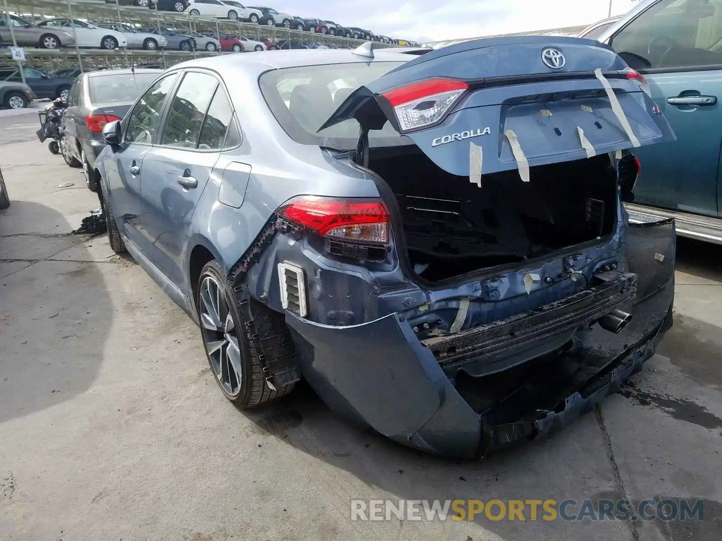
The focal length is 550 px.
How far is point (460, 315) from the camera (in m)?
2.109
